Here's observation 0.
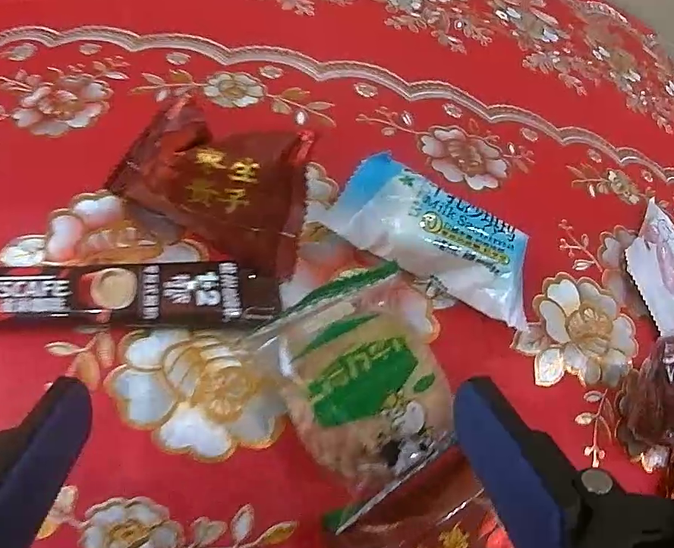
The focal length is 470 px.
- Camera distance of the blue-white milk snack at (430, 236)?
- 16.3cm
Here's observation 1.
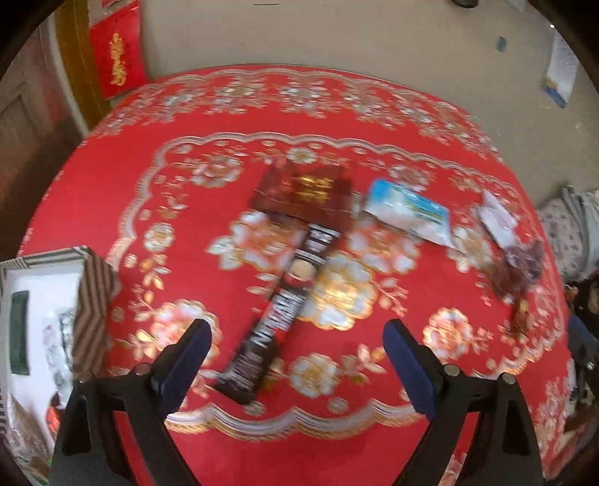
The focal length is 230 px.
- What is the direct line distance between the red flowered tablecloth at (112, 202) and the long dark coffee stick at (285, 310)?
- 20.3cm
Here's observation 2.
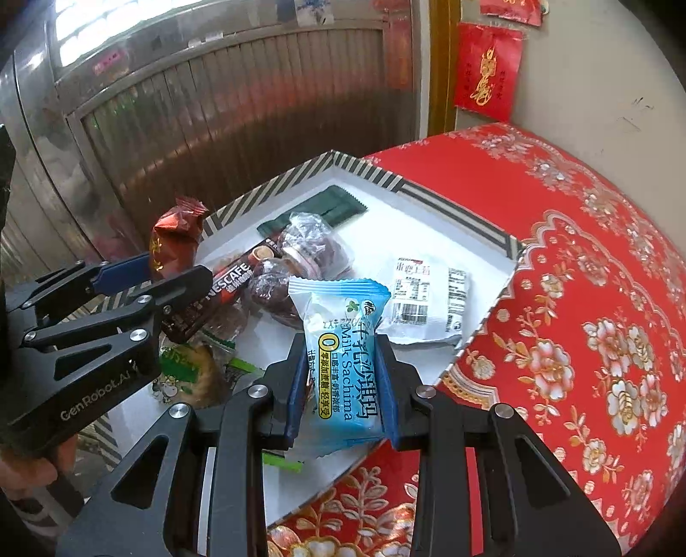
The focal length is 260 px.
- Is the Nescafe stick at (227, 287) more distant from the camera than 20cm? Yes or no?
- No
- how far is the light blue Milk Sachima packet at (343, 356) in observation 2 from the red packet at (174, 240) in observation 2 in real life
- 11.5cm
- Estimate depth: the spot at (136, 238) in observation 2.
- 38.4cm
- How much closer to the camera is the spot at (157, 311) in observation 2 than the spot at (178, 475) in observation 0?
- 3.2cm
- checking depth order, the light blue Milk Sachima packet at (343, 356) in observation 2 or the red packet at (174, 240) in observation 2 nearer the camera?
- The light blue Milk Sachima packet
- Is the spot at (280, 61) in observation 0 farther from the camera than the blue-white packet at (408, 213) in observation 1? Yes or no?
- Yes
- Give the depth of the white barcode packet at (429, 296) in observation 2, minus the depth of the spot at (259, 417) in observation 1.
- 4.8cm
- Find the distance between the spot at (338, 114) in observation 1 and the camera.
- 26.5cm
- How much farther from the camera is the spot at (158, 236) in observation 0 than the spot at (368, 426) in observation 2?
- 7.8cm
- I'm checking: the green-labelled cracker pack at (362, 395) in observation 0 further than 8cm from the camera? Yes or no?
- Yes
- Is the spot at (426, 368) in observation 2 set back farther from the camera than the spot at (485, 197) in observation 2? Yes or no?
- No
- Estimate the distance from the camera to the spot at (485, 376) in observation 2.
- 14.6cm
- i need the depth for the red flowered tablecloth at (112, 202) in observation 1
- 17.4cm
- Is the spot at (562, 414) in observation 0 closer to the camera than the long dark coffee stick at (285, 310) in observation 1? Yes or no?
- No
